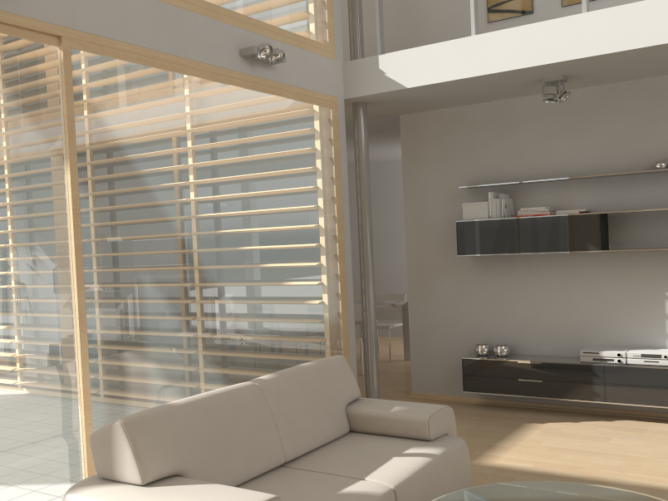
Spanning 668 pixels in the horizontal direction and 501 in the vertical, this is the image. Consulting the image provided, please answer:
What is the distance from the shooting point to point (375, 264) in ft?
38.0

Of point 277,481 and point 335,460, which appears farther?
point 335,460

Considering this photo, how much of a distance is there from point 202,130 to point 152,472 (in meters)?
2.35

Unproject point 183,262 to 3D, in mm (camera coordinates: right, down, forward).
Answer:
(-913, 76, 4437)

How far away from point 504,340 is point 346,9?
11.6ft

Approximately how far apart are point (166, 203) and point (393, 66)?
7.88 ft

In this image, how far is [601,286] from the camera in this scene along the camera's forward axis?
6136mm

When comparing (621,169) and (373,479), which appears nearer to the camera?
(373,479)

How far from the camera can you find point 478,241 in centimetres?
637

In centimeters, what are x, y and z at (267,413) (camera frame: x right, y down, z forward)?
(-33, 82, 367)

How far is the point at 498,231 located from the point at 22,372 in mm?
4069

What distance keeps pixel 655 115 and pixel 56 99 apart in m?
4.49

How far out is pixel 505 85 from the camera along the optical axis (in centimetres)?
591

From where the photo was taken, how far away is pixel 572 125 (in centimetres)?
621

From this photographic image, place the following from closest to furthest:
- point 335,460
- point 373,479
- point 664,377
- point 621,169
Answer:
point 373,479 < point 335,460 < point 664,377 < point 621,169

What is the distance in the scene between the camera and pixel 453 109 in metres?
6.77

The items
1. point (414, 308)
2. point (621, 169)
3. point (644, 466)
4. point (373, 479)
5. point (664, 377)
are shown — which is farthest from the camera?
point (414, 308)

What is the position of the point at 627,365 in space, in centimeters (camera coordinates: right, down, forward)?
(229, 89, 578)

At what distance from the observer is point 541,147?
20.9ft

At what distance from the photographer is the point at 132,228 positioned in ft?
13.5

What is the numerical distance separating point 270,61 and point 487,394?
11.0 feet

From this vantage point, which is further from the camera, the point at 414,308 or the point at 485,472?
the point at 414,308

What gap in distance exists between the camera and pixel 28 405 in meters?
3.53
